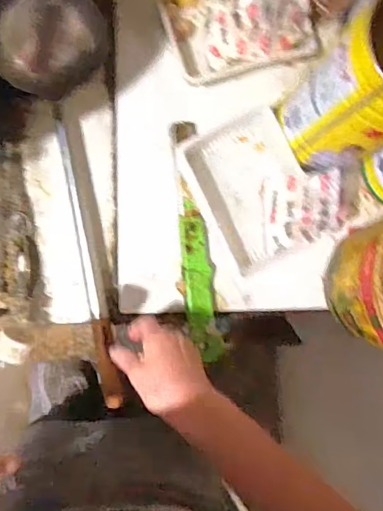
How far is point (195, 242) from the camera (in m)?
0.578
